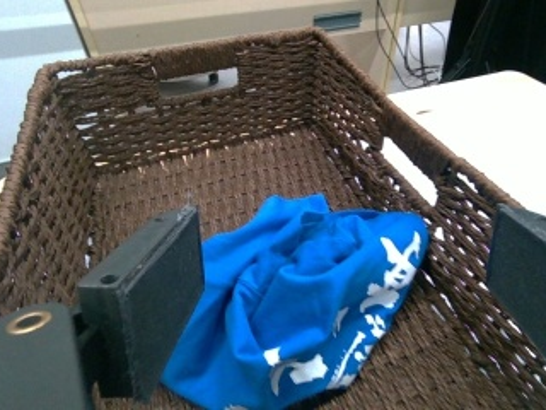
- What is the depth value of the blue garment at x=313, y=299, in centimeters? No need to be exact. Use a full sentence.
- The blue garment at x=313, y=299 has a depth from the camera of 20 cm.
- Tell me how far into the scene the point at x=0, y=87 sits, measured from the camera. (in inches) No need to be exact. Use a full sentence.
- The point at x=0, y=87 lies at roughly 49 in from the camera.
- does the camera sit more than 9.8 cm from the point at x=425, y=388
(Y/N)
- Y.
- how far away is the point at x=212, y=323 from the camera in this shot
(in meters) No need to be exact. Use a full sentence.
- The point at x=212, y=323 lies at roughly 0.22 m from the camera.
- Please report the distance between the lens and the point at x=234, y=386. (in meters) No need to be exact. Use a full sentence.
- The distance from the camera to the point at x=234, y=386 is 0.21 m.
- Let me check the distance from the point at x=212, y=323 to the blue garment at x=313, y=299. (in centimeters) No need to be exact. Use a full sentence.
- Measured point to point, the point at x=212, y=323 and the blue garment at x=313, y=299 are 7 cm apart.
